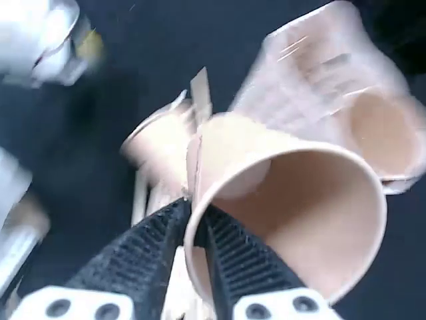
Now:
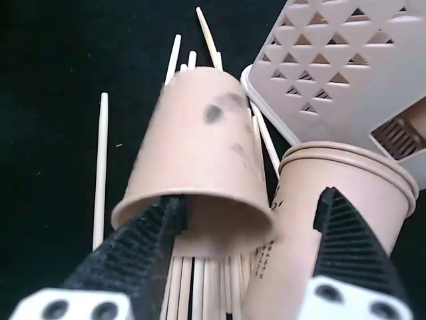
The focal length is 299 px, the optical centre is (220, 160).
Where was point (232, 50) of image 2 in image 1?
[216, 87]
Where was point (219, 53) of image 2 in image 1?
[206, 93]
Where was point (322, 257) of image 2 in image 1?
on the gripper
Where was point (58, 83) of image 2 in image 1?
[102, 124]
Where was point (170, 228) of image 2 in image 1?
on the gripper
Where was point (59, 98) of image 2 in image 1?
[104, 135]
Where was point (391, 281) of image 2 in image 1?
on the gripper
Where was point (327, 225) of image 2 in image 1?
on the gripper
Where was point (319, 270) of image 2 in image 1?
on the gripper
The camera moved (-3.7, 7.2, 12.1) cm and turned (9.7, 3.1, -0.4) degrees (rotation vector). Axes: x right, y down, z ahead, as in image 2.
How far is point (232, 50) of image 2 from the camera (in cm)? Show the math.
Match in image 1: (216, 87)
Lens distortion: small
Corrected for the turn = (216, 87) rotated by (-9.7, -3.1, 0.4) degrees = (200, 139)
Disparity in y = 139 - 50 = 89 px
Pixels from centre = 139 - 160 = -21 px
Depth = (focal length · move down - pixels from centre · move ahead) / disparity = (299 · 7.2 - (-21) · 12.1) / 89 = (2152.8 - (-254.1)) / 89 = 2406.9 / 89 = 27.0 cm
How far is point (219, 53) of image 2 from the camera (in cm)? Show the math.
Match in image 1: (206, 93)
Lens distortion: small
Corrected for the turn = (206, 93) rotated by (-9.7, -3.1, 0.4) degrees = (190, 144)
Disparity in y = 144 - 53 = 91 px
Pixels from centre = 144 - 160 = -16 px
Depth = (focal length · move down - pixels from centre · move ahead) / disparity = (299 · 7.2 - (-16) · 12.1) / 91 = (2152.8 - (-193.6)) / 91 = 2346.4 / 91 = 25.8 cm
